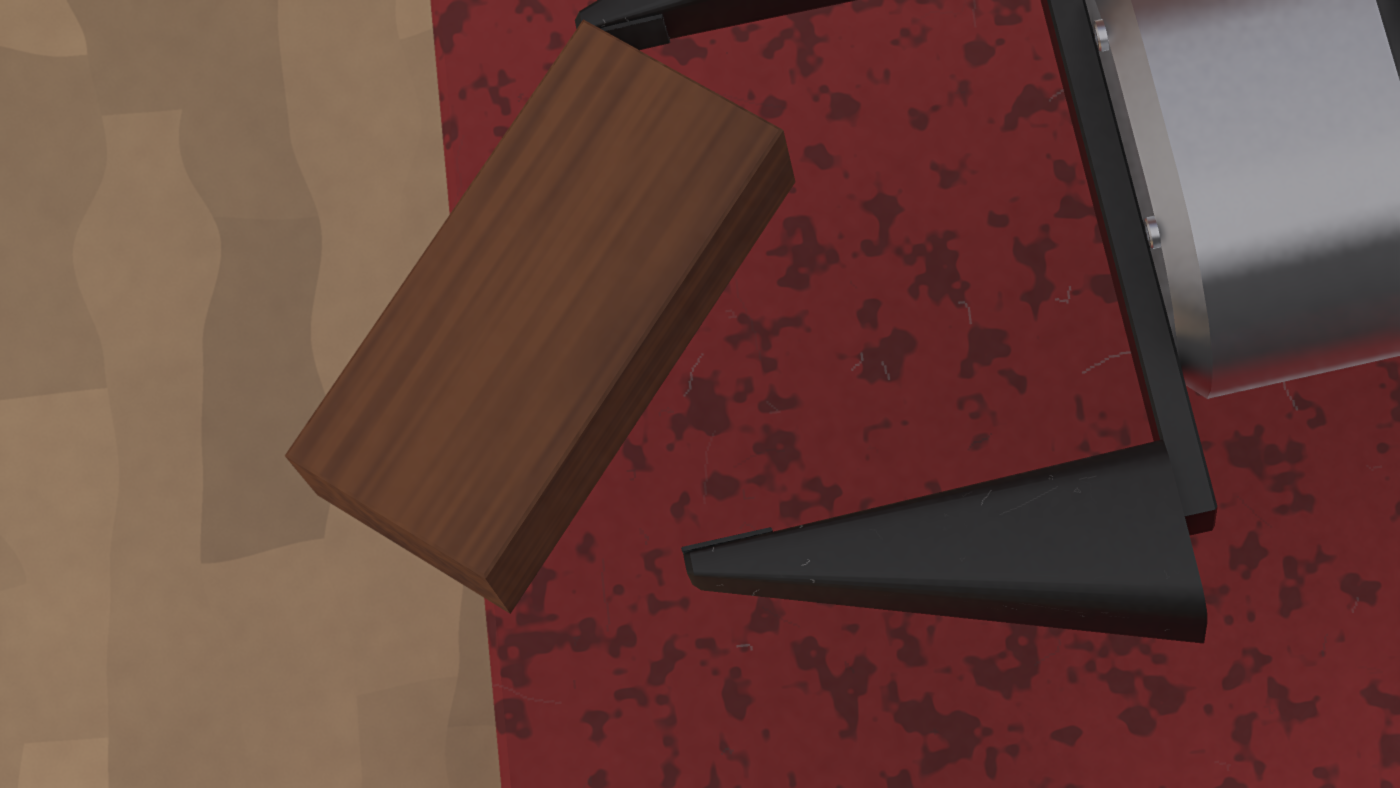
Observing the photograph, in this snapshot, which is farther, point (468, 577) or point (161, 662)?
point (161, 662)

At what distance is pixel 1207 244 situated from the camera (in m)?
0.484

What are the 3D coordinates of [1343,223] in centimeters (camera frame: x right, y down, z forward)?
(9.8, -2.6, 48.3)

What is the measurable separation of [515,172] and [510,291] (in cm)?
2.0

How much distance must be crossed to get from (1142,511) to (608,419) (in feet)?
0.284

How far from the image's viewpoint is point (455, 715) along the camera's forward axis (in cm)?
131.0

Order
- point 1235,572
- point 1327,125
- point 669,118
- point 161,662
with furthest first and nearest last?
point 161,662 > point 1235,572 > point 669,118 > point 1327,125

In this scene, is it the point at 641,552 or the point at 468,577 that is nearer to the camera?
the point at 468,577

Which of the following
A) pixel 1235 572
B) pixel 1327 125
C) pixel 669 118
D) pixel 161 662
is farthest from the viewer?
pixel 161 662

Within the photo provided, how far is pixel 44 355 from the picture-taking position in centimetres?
134.0

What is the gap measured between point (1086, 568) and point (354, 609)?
859 mm

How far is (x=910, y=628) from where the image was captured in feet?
2.041

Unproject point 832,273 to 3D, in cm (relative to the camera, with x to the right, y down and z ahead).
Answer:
(2.6, -2.4, 63.6)

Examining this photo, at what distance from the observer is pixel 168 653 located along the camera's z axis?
1315 millimetres

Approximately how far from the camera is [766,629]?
62.2 centimetres

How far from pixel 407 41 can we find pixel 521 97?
0.735 metres

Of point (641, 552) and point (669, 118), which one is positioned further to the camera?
point (641, 552)

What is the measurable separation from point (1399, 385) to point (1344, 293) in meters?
0.150

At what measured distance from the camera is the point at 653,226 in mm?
510

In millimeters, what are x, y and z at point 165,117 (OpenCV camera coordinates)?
(-228, -118, 1361)

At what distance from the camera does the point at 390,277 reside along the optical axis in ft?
4.419

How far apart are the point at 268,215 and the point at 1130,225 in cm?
88.4

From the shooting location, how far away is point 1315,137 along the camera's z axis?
19.05 inches
